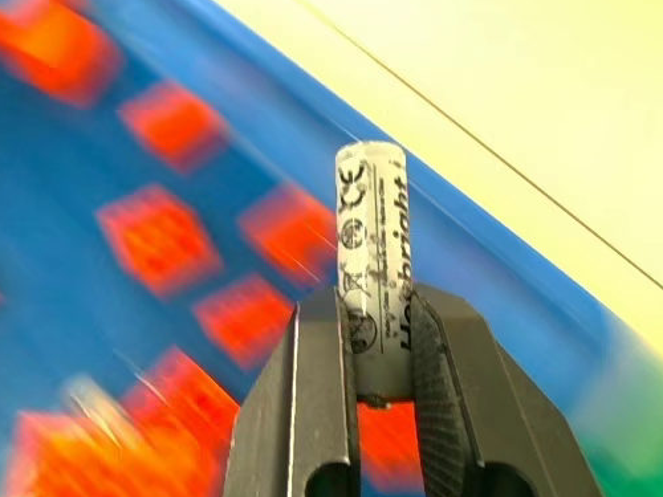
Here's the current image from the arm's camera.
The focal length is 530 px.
I'd like to know the width of the battery located at x=373, y=191. No need to be exact. -> Something like 13 millimetres.
How far away does the battery located at x=373, y=191 sit from the point where this was shot? No need to be exact. -> Approximately 97 millimetres.
How long is the battery located at x=373, y=191? No need to be exact. -> Looks like 48 millimetres.
